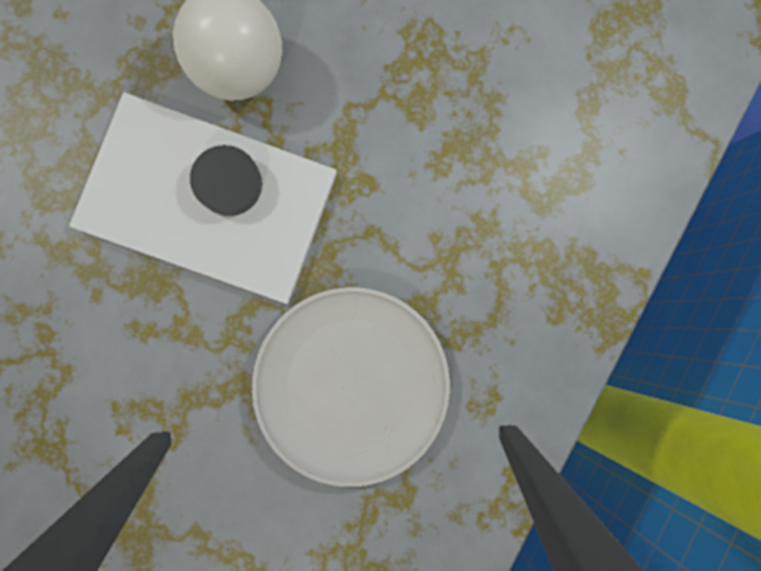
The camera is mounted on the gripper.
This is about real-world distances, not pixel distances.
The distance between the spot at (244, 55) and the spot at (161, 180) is 0.102 m.
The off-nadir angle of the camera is 5°.
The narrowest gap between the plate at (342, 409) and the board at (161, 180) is 0.007 m.
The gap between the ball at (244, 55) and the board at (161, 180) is 0.019 m.
